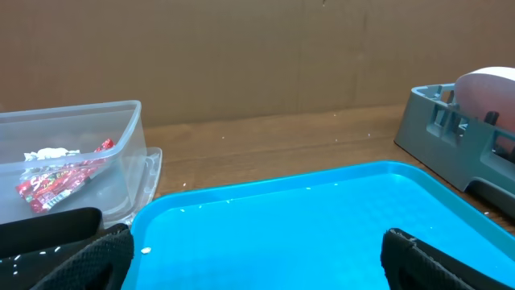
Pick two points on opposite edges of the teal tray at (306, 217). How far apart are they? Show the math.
Actual size ~ 42.2 cm
Edges: (132, 225), (498, 225)
Size in pixels = 498 - 132 = 366 px
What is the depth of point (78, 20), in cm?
49.2
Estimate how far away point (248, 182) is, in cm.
37.9
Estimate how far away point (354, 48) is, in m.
0.59
